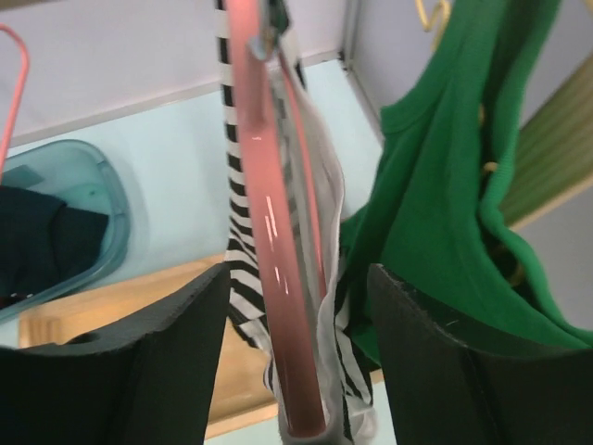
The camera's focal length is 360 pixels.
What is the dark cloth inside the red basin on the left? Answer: The basin is bluish and see-through, not red.
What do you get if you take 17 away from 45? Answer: 28
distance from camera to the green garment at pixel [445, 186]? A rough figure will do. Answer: 24 cm
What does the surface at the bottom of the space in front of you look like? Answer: A pale, whitish flat surface
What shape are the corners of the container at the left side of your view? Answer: Rounded
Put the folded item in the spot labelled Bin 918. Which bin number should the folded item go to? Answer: Bin 918
